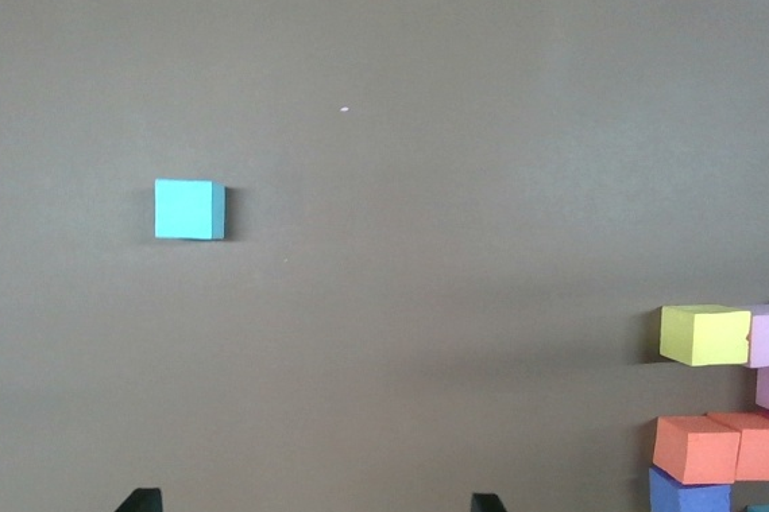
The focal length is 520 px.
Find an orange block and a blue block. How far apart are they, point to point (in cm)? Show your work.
Orange block: pixel (695, 448), depth ~ 58.8 cm
Blue block: pixel (692, 511), depth ~ 60.1 cm
Offset in the image plane ~ 7.7 cm
Depth offset = 60.1 - 58.8 = 1.3 cm
Total distance = sqrt(offset in the image plane**2 + depth offset**2) = sqrt(7.7**2 + 1.3**2) = 7.8 cm
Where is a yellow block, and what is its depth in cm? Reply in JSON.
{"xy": [702, 336], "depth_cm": 55.8}
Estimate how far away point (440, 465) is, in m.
0.649
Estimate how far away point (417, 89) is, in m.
0.579
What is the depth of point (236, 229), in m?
0.603
